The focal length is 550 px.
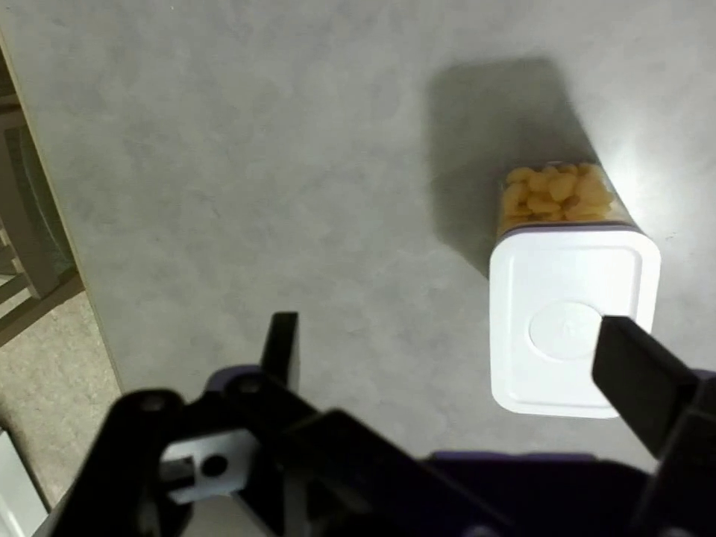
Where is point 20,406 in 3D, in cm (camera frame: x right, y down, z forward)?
(-128.1, 52.3, 205.6)

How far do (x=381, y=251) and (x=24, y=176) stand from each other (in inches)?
31.27

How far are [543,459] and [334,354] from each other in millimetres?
580

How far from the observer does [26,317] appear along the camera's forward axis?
1.029m

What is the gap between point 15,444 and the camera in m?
2.192

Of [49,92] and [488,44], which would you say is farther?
[49,92]

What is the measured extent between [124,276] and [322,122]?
1.109 feet

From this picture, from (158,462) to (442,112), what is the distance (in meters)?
0.454

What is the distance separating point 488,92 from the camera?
479 millimetres

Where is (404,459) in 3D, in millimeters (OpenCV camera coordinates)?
(7, 30, 87)

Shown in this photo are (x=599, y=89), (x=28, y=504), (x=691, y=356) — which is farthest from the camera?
(x=28, y=504)

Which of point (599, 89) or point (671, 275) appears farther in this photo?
point (671, 275)

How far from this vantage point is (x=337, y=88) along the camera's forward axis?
1.664 ft

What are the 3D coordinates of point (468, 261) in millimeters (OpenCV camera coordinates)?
(113, -7, 565)

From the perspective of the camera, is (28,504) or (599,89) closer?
(599,89)

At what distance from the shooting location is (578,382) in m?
0.413

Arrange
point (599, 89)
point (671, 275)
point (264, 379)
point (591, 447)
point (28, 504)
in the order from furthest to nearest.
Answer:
point (28, 504)
point (591, 447)
point (671, 275)
point (599, 89)
point (264, 379)

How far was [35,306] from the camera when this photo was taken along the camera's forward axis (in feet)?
3.419

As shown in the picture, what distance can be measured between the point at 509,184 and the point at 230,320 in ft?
1.237

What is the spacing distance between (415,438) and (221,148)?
16.98 inches

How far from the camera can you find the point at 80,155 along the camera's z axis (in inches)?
23.92

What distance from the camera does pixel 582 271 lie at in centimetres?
36.9

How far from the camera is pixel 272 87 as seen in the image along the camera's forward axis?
51.9 cm
